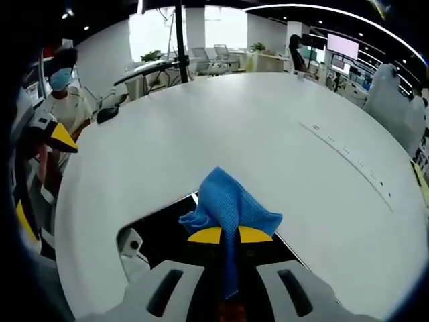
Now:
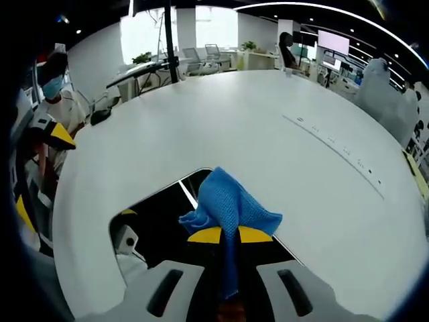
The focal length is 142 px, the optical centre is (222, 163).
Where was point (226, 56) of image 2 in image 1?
[235, 57]
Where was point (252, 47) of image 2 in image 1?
[261, 49]
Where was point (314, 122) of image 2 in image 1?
[324, 129]
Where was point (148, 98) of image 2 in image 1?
[156, 97]
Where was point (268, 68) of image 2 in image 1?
[277, 70]
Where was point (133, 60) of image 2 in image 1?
[142, 57]
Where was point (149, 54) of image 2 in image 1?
[158, 52]
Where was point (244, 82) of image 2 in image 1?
[254, 84]
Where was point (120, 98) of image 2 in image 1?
[127, 95]
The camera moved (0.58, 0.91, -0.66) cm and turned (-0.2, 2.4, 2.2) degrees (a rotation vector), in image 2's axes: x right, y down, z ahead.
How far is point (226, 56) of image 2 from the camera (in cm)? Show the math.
Match in image 1: (235, 57)
Lens distortion: too large to triangulate
Estimated depth ≈ 335.6 cm
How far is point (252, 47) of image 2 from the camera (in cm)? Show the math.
Match in image 1: (261, 49)
Lens distortion: too large to triangulate
Estimated depth ≈ 303.1 cm
